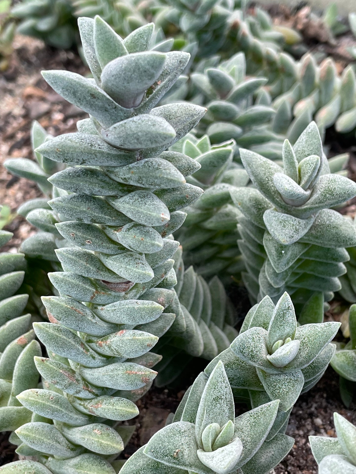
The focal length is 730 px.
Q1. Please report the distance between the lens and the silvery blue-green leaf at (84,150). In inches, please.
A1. 9.3 inches

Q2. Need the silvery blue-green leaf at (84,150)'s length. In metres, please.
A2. 0.031 metres

